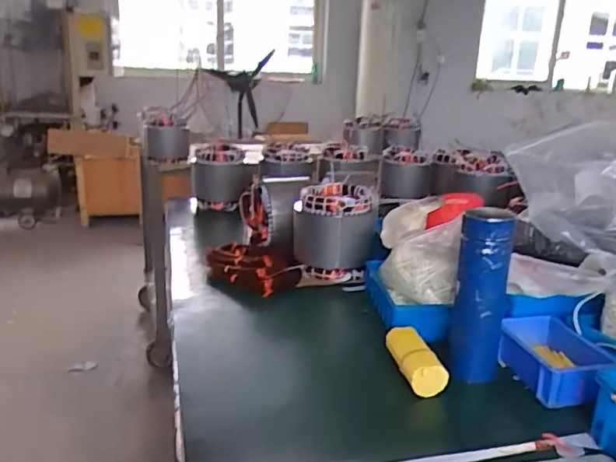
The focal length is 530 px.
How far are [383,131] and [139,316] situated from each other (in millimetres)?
1499

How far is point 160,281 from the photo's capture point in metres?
2.207

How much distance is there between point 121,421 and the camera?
6.156 feet

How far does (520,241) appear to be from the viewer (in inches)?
34.12

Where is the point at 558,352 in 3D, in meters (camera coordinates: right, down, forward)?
(0.340, 0.166, 0.725)

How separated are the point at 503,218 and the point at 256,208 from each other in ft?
1.951

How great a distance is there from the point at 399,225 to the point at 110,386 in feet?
4.513

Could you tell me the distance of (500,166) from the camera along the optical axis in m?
1.560

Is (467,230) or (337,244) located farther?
(337,244)

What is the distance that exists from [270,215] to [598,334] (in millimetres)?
634

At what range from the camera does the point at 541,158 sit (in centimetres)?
86.4

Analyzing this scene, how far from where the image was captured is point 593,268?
2.461 feet

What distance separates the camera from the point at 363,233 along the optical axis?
1.022 m

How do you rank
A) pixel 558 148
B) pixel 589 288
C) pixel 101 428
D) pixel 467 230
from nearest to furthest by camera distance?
pixel 467 230 < pixel 589 288 < pixel 558 148 < pixel 101 428

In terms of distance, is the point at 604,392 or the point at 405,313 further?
the point at 405,313

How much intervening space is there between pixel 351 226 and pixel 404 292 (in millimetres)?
195

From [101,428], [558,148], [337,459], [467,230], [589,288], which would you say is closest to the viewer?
[337,459]

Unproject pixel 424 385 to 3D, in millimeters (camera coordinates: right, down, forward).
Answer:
(141, 187, 646)

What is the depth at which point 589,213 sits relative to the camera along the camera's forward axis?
0.939 m

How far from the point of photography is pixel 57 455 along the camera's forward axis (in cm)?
192.6

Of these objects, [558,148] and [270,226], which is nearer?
[558,148]

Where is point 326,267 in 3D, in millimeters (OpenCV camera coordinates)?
(36, 72, 1063)
